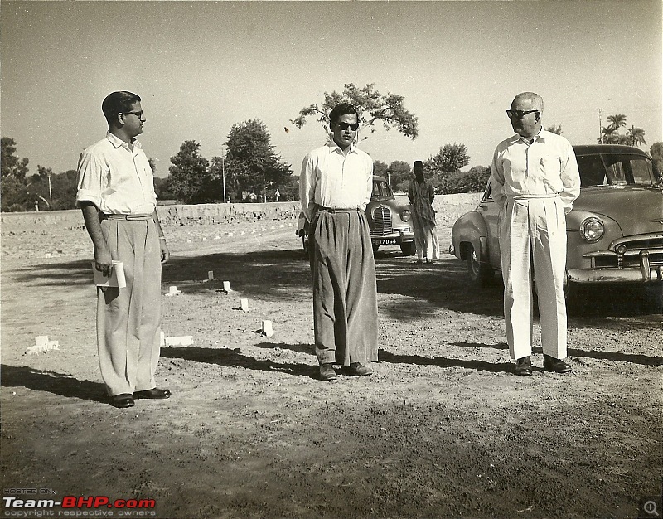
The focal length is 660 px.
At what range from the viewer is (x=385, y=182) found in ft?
51.7

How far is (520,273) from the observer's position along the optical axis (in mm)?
4840

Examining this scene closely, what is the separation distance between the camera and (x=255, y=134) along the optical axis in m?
25.9

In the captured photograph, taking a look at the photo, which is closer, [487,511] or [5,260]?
[487,511]

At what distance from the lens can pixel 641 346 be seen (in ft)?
18.0

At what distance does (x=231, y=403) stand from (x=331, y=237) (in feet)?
4.50

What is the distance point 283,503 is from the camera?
9.26 feet

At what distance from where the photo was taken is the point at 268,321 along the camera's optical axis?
6703mm

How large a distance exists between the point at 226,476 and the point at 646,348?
380cm

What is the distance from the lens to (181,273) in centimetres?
1223

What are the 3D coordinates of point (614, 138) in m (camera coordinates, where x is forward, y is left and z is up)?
(9.27, -3.95, 1.69)

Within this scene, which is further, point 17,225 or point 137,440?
point 17,225

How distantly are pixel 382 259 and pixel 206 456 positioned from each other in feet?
34.2

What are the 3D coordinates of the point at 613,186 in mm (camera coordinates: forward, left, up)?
(7137, -3030, 787)

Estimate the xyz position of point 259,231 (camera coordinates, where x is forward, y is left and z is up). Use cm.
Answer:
(2456, 265, 103)

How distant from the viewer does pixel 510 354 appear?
4.82m

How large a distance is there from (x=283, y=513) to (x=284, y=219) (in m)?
29.2

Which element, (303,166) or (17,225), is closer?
(303,166)

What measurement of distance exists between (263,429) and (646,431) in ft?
6.88

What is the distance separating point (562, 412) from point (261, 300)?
5.43m

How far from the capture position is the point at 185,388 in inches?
187

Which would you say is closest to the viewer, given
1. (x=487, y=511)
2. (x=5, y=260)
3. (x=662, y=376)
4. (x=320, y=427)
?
(x=487, y=511)

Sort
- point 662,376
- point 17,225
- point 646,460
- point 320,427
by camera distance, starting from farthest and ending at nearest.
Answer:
point 17,225
point 662,376
point 320,427
point 646,460
